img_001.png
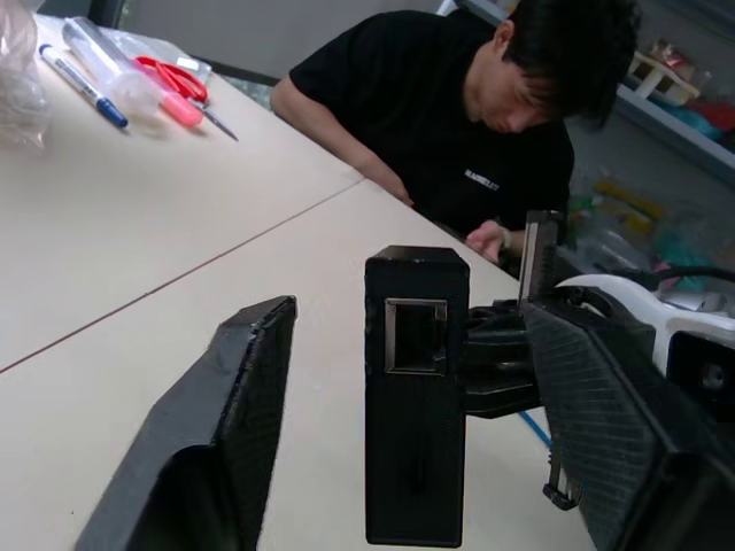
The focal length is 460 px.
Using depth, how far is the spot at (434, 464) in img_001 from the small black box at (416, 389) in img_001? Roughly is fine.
around 18 mm
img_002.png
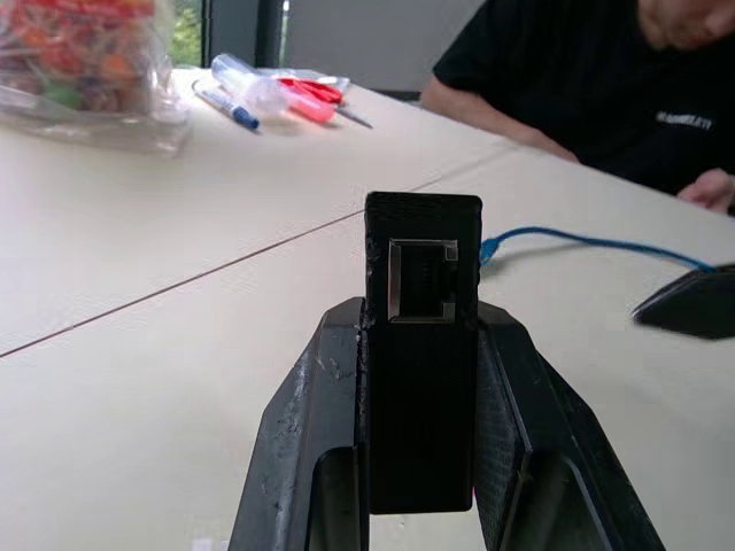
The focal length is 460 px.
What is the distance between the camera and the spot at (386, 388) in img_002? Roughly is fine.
around 77 mm
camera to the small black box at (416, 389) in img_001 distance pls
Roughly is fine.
around 104 mm
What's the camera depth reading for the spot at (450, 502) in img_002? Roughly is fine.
around 74 mm
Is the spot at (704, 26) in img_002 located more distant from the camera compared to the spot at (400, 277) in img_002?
yep
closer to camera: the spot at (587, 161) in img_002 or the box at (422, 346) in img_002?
the box at (422, 346) in img_002
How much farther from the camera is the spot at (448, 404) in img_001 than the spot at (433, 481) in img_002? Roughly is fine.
29 mm
